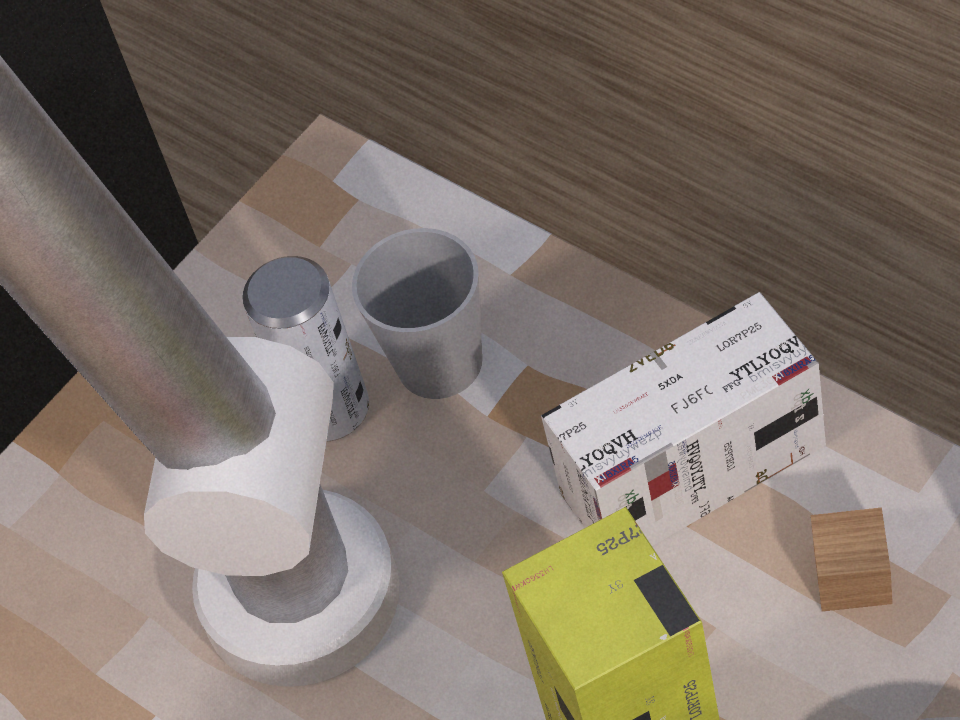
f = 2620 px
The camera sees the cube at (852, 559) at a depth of 1.50 m.
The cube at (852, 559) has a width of 0.04 m.
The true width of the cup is 0.07 m.
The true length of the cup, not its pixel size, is 0.11 m.
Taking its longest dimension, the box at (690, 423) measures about 0.18 m.
